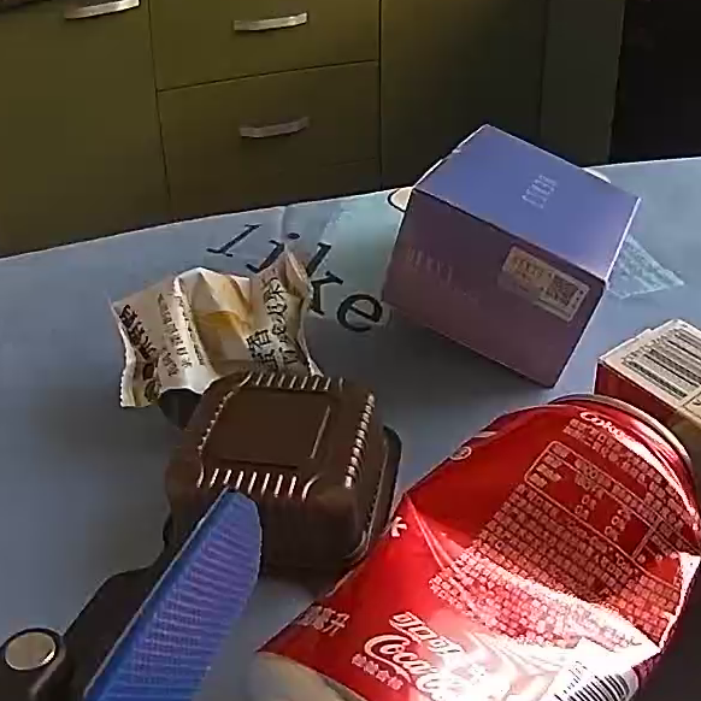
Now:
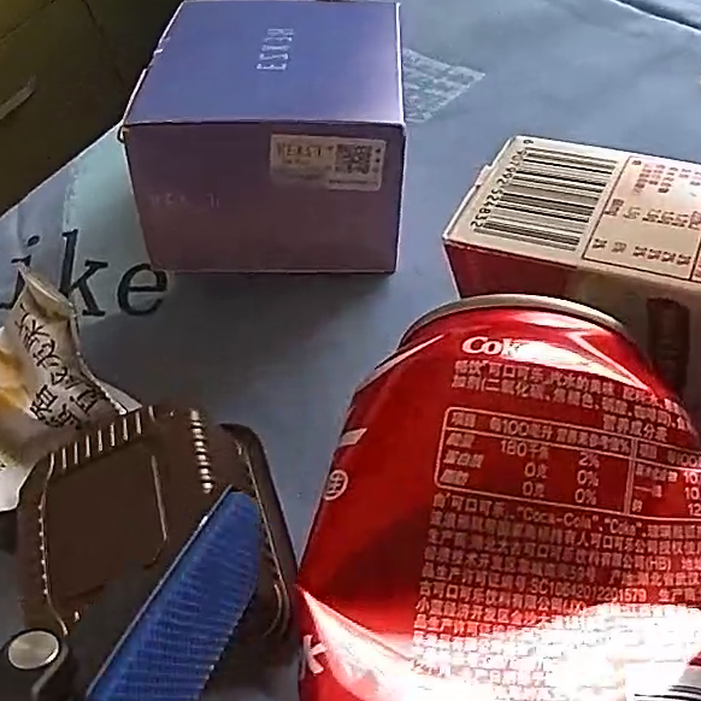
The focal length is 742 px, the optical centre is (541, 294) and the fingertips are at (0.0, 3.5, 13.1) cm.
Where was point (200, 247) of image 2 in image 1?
[423, 303]
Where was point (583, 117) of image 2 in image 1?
out of view
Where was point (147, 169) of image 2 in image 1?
[415, 227]
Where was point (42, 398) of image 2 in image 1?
[259, 337]
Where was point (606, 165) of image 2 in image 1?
out of view
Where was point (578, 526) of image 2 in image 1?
[598, 548]
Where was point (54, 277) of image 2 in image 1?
[303, 267]
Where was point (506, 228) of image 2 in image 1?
[642, 369]
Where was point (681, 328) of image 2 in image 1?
out of view
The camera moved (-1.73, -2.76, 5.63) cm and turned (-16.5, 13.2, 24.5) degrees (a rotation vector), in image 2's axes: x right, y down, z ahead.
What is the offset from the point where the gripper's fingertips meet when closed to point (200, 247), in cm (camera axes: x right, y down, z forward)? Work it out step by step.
In image 1: (423, 303)
Lens distortion: noticeable, but triangulation still works here
Corrected for the turn = (423, 303) rotated by (16.5, -13.2, -24.5) degrees = (204, 176)
Parallax in y = 176 - 247 = -71 px
Pixels from centre = 176 - 294 = -118 px
Depth = (focal length · move down - pixels from centre · move ahead) / parallax = (742 · (-2.76) - (-118) · 5.63) / (-71) = (-2047.92 - (-664.34)) / (-71) = -1383.58 / (-71) = 19.5 cm
Right of the camera ≈ -9.8 cm
Down from the camera ≈ -1.4 cm
Offset = (right, down, depth) - fingertips = (-9.8, -1.4, 19.5) - (0.0, 3.5, 13.1) = (-9.8, -4.9, 6.4) cm
Would closing now pinch that exact spot? no
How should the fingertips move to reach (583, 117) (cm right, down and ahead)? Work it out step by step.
In image 1: out of view, so can't triangulate
Depth ≈ 26.2 cm
Right of the camera ≈ 1.5 cm
Down from the camera ≈ -6.4 cm
Offset = (right, down, depth) - fingertips = (1.5, -6.4, 26.2) - (0.0, 3.5, 13.1) = (1.5, -9.9, 13.1) cm
Would closing now pinch that exact spot? no
